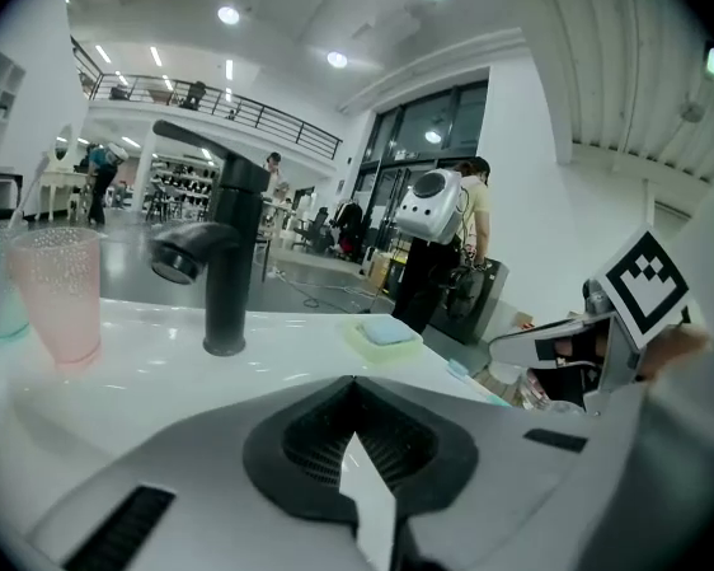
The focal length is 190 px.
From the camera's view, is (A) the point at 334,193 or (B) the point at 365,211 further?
(A) the point at 334,193

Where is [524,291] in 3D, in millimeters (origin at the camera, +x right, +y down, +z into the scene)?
(1978, 78, 1882)

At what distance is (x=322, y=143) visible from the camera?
5.215 metres

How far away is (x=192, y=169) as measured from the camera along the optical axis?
12.568 feet

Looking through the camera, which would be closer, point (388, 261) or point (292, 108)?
point (388, 261)

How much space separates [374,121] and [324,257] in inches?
174.34

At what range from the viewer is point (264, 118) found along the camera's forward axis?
4076 millimetres

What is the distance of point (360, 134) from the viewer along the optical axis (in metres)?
4.730

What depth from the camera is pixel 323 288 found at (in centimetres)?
208.1

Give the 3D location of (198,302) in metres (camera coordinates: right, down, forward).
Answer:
(-0.990, 0.106, 0.999)

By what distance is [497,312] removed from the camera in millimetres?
1968

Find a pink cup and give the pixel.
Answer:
(60,293)

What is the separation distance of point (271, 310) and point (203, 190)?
18.409 ft

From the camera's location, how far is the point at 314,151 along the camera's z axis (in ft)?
16.508

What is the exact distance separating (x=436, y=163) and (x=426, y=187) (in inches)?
118.02

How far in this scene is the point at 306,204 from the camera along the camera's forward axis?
6.112 meters

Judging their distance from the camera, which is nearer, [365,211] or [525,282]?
[525,282]

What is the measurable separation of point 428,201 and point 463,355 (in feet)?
4.514
